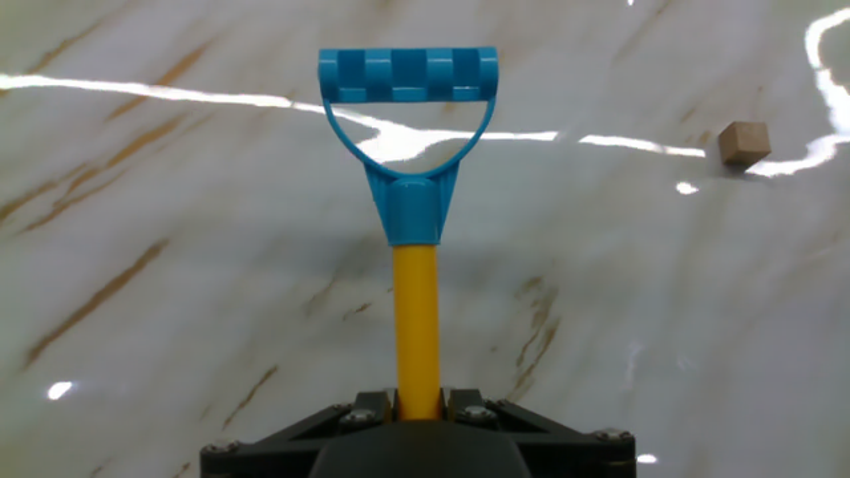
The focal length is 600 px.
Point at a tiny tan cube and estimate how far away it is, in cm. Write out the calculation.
Pixel: (745, 140)
Opposite edges: (745, 122), (745, 165)
Apparent size = 165 - 122 = 43 px
True size ≈ 2.5 cm
Distance from the camera = focal length × true size / apparent size = 600 × 2.5 / 43 = 34.9 cm
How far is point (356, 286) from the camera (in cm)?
32.6
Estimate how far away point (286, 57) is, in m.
0.367
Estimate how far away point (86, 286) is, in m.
0.318
